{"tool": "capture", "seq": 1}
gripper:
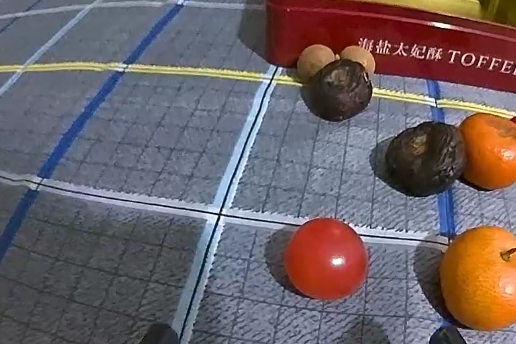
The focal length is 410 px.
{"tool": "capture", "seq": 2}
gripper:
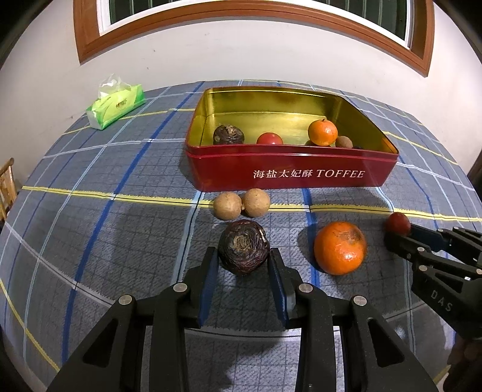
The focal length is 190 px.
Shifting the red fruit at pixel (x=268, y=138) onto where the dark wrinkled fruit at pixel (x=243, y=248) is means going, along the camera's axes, 3 cm to the left, 10 cm down and 8 cm back.
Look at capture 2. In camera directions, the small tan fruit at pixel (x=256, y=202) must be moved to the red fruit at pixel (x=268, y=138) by 2 cm to the right, 7 cm up and 4 cm forward.
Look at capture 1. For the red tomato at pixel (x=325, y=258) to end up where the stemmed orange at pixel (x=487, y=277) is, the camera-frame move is 6 cm to the right, 1 cm down and 1 cm back.
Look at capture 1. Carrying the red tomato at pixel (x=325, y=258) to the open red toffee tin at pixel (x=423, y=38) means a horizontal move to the right in the frame.
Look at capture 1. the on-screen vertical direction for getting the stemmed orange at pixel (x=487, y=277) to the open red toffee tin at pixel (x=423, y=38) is up
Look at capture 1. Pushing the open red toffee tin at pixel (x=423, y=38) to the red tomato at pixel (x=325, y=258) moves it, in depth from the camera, closer
